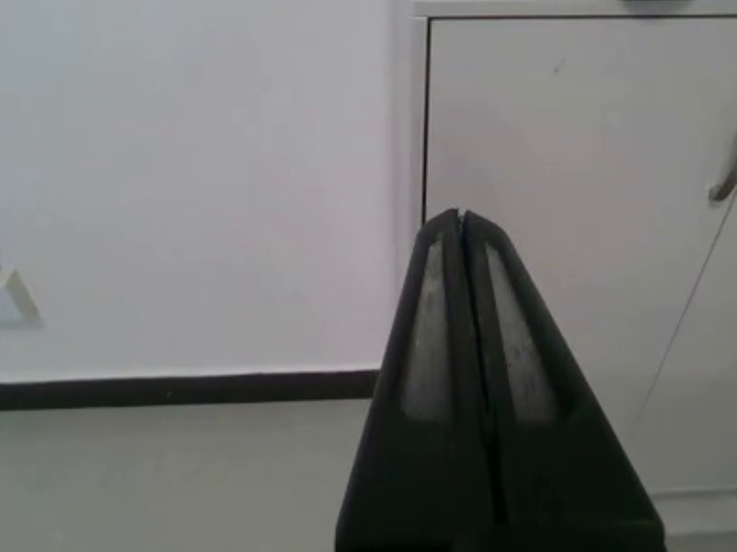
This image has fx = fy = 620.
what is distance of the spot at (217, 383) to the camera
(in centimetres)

The spot at (217, 383) sits about 90.8 centimetres away.

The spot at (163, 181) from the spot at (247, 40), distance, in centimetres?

Roughly 19.4 centimetres in a straight line.

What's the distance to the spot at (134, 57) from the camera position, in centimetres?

Its depth is about 61.5 centimetres.

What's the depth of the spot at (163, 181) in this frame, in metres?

About 0.702 metres.

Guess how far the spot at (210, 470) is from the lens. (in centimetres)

The camera is 87.4 centimetres from the spot at (210, 470).

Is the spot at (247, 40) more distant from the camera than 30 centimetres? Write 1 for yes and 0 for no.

1

